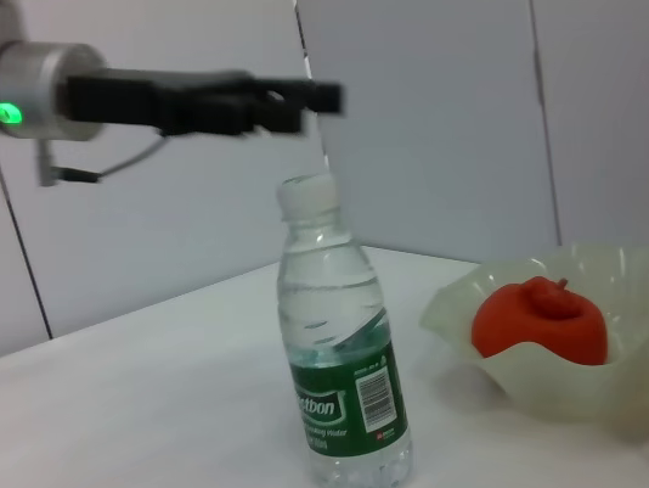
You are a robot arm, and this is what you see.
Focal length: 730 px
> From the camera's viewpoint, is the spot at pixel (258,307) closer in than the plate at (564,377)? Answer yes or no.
No.
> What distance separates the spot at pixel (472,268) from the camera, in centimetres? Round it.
About 79 cm.
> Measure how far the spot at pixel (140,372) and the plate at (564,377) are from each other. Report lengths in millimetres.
About 406 mm.
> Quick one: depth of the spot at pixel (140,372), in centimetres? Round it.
About 68 cm.
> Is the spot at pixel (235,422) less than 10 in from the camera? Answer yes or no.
No.
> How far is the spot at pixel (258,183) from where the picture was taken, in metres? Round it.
About 0.97 m.
